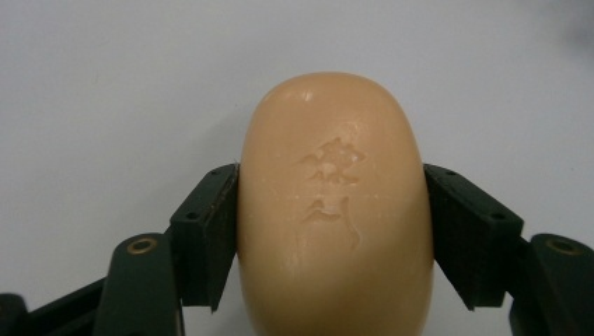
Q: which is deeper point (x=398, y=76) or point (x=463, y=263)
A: point (x=398, y=76)
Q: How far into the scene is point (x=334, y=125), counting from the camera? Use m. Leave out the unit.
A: 0.083
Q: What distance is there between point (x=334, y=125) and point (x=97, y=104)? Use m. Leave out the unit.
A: 0.142
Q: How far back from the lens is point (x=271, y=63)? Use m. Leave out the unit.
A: 0.173
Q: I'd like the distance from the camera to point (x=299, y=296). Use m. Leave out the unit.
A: 0.072
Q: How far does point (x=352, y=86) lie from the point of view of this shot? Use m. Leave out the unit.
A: 0.091
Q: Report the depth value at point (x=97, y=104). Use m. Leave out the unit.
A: 0.161
